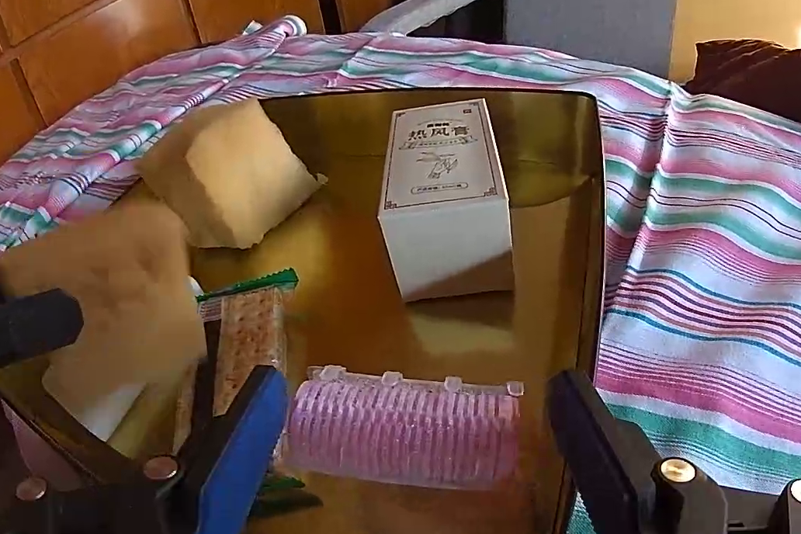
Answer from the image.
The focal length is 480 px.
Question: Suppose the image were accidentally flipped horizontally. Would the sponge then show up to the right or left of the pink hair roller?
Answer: right

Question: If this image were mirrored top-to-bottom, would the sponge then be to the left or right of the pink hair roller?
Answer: left

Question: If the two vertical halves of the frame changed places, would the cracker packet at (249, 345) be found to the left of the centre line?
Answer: no

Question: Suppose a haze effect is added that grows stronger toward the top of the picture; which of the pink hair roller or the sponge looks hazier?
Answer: the sponge

